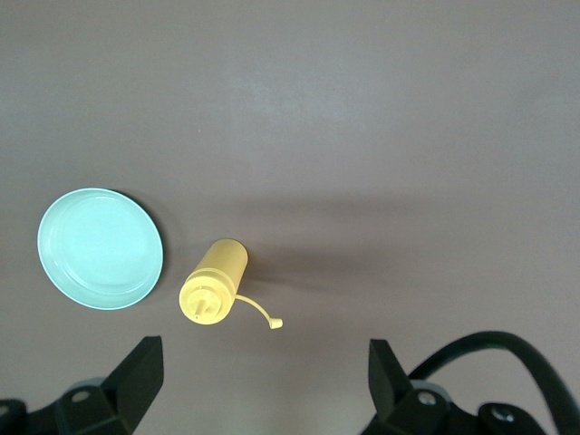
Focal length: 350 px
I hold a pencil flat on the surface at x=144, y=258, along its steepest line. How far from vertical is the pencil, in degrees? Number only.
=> 79
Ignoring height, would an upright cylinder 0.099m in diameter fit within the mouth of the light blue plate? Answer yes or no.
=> yes
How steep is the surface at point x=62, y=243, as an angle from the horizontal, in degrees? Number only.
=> 16
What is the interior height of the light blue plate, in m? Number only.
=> 0.018
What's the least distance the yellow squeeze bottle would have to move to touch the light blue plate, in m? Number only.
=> 0.088
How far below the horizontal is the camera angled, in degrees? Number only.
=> 78
